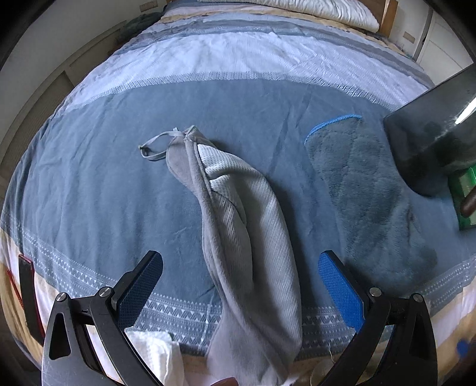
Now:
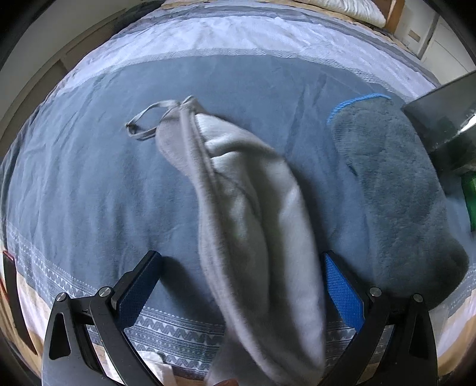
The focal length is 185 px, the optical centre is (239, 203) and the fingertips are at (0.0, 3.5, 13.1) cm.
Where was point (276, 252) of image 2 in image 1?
[258, 248]
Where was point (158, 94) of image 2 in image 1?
[165, 119]
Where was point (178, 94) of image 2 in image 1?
[183, 119]
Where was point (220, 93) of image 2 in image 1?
[218, 119]
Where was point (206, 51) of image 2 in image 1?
[204, 75]
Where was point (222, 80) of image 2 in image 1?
[219, 106]
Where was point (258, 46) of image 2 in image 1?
[250, 69]
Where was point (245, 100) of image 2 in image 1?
[238, 125]
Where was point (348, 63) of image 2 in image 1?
[334, 79]
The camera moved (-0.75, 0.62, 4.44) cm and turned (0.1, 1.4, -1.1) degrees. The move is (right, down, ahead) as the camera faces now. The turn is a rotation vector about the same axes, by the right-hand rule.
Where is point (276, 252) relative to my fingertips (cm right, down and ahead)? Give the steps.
Match in image 1: (258, 248)
Lens distortion: too large to triangulate
Depth ≈ 10.5 cm
Right of the camera ≈ 2.2 cm
Down from the camera ≈ 2.9 cm
From the fingertips = (right, down, depth) - fingertips = (2.2, 2.9, 10.5) - (0.0, 3.5, 13.1) = (2.2, -0.6, -2.6) cm
Would the fingertips close on that exact spot? maybe
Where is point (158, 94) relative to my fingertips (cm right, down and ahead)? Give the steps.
Match in image 1: (165, 119)
Lens distortion: too large to triangulate
Depth ≈ 14.7 cm
Right of the camera ≈ -8.0 cm
Down from the camera ≈ -10.8 cm
From the fingertips = (right, down, depth) - fingertips = (-8.0, -10.8, 14.7) - (0.0, 3.5, 13.1) = (-8.0, -14.3, 1.6) cm
Would the fingertips close on that exact spot? no
